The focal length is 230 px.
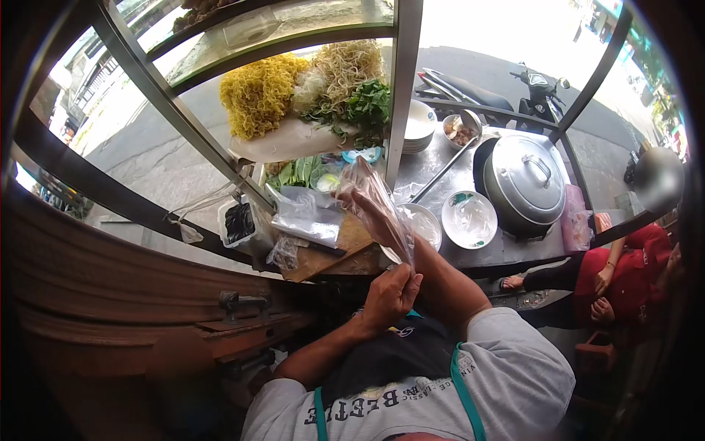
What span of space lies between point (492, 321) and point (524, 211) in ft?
1.411

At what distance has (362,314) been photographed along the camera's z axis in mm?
380

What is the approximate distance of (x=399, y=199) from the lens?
2.297 ft

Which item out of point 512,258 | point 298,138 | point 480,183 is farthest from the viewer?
point 480,183

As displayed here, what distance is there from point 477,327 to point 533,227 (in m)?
0.539

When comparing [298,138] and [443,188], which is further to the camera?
[443,188]

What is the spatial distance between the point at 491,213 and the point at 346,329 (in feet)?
1.665

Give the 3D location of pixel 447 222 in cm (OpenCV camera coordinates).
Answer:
(27.3, 2.3, 59.7)

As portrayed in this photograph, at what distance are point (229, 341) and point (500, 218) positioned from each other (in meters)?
0.760

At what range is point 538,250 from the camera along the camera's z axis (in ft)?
1.915

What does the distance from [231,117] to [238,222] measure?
0.260 m

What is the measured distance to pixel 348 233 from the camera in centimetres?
64.8

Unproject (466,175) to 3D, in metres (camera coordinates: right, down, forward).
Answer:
(0.400, -0.137, 0.701)

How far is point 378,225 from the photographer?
36.0cm

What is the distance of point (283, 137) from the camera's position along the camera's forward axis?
45.2cm

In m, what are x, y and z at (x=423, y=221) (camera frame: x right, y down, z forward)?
(0.203, 0.020, 0.611)

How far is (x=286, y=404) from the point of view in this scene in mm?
249

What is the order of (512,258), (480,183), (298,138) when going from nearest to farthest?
1. (298,138)
2. (512,258)
3. (480,183)

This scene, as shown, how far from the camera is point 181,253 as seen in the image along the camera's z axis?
6.119ft

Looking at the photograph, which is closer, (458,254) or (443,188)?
(458,254)

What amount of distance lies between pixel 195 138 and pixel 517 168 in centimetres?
85.6

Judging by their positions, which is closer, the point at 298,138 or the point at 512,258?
the point at 298,138

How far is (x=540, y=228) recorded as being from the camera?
589 mm
